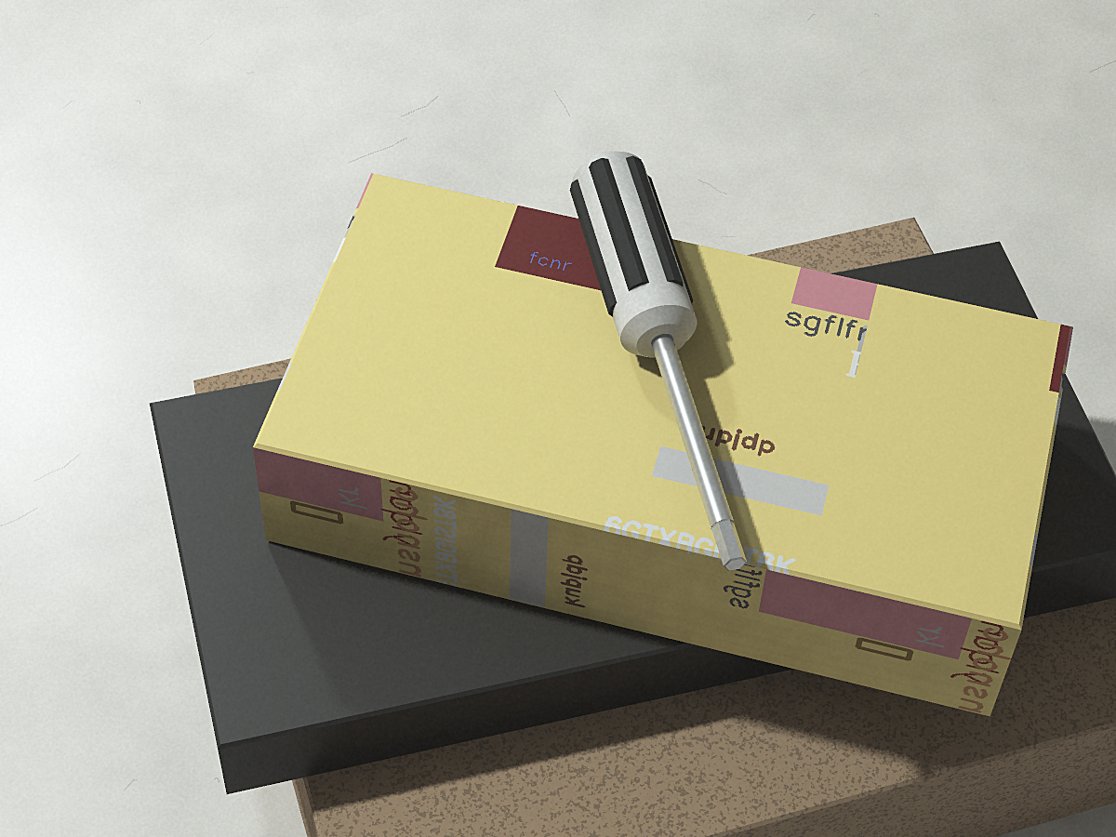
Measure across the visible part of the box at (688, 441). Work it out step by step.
Actual size ≈ 17.1 cm
Edge pixels: (295, 351), (1039, 523)
Size in pixels = √((1039 - 295)² + (523 - 351)²) = 764 px
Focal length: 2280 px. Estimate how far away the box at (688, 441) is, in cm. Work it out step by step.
Distance from the camera = focal length × actual size / size in pixels = 2280 × 17.1 / 764 = 51.0 cm
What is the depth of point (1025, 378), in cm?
52.1
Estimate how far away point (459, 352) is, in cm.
52.1
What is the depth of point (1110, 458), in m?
0.644
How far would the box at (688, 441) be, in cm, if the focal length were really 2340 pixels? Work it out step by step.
Distance from the camera = focal length × actual size / size in pixels = 2340 × 17.1 / 764 = 52.4 cm
